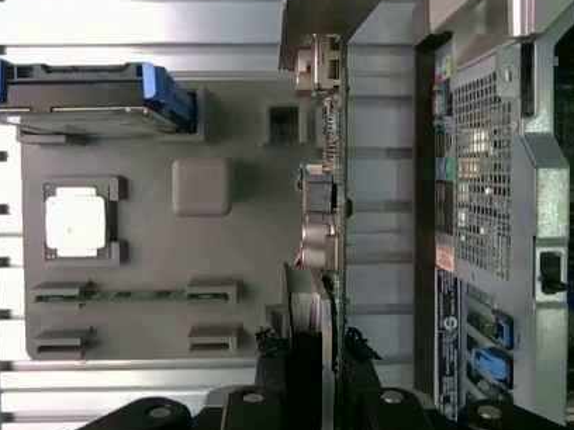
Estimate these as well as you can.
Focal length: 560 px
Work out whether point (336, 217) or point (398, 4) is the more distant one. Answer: Point (398, 4)
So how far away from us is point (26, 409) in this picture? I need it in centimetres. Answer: Around 43.3 centimetres
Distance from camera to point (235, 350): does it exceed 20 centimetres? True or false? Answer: True
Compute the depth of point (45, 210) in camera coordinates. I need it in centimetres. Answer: Around 39.9 centimetres
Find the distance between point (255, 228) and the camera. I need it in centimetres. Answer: Around 42.1 centimetres
